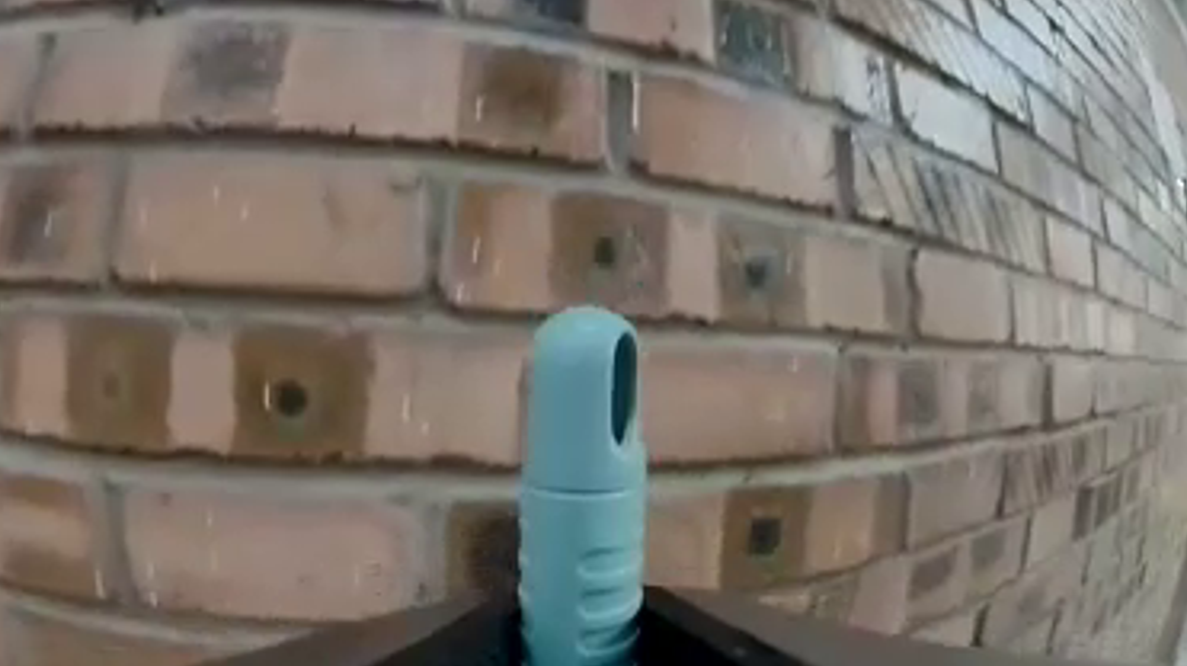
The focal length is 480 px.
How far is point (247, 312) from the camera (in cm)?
14.6
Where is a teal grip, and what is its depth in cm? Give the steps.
Position in the image: (580, 449)
Opposite edges: (519, 560), (641, 560)
Span in the image = 641 - 519 = 122 px
True span ≈ 2.4 cm
Distance from the camera = focal length · true span / span in the image = 480 · 2.4 / 122 = 9.4 cm
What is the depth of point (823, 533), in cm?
21.4
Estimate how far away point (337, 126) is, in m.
0.15
